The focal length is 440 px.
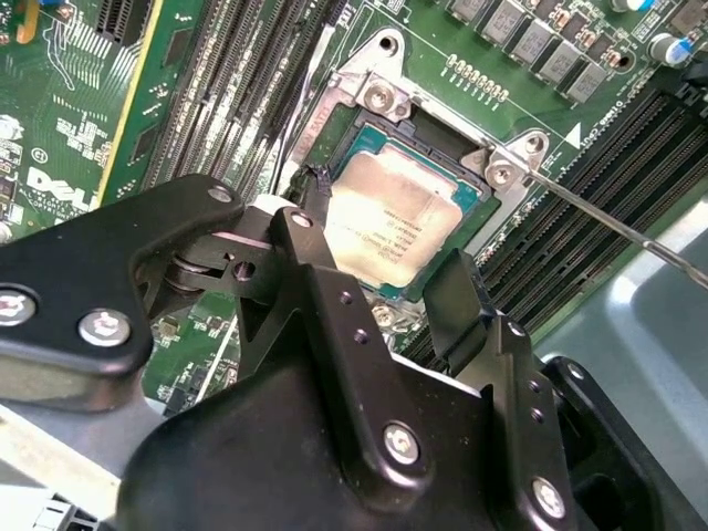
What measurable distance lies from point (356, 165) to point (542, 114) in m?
0.06

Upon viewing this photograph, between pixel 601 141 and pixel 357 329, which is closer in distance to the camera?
pixel 357 329

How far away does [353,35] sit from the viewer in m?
0.12

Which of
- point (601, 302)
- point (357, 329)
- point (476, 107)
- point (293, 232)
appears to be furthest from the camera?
point (601, 302)

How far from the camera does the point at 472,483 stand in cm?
7.2

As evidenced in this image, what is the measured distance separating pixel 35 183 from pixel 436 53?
14.2 centimetres

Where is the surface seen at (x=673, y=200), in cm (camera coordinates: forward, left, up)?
(14.8, -10.9, 2.1)

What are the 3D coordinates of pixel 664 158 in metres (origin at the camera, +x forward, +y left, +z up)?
(0.141, -0.101, 0.033)

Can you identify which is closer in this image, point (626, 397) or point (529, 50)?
point (529, 50)

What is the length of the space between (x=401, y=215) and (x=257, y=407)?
0.311 feet

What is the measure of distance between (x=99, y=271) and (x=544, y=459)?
8.2cm

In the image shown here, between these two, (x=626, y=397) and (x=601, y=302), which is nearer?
(x=626, y=397)

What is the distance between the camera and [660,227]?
0.512ft

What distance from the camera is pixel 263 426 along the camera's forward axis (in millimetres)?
63

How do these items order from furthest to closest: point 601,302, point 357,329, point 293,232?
1. point 601,302
2. point 293,232
3. point 357,329

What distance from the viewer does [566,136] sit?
0.459ft

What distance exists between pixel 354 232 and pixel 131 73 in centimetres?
8.5

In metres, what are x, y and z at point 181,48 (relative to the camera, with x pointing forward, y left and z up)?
(0.116, 0.046, 0.057)

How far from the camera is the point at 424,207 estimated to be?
14.6 centimetres

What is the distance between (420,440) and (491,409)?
30 mm

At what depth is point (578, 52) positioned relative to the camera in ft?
0.40

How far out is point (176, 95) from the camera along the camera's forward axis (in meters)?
0.13

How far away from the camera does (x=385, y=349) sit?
3.16 inches
